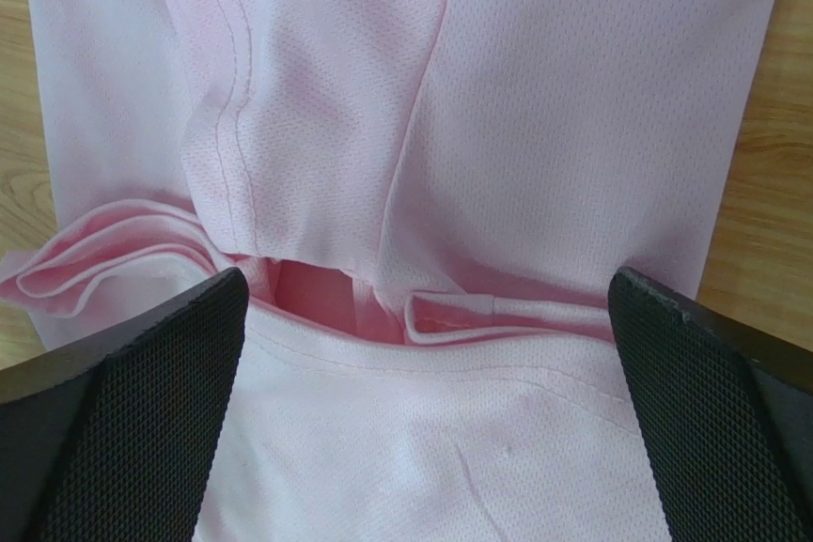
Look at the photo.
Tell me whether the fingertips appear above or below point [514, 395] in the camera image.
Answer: above
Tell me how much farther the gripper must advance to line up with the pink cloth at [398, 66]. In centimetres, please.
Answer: 4.3 centimeters
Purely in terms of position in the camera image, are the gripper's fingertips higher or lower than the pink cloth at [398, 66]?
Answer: lower
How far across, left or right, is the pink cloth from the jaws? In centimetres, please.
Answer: 0.9 centimeters to the left
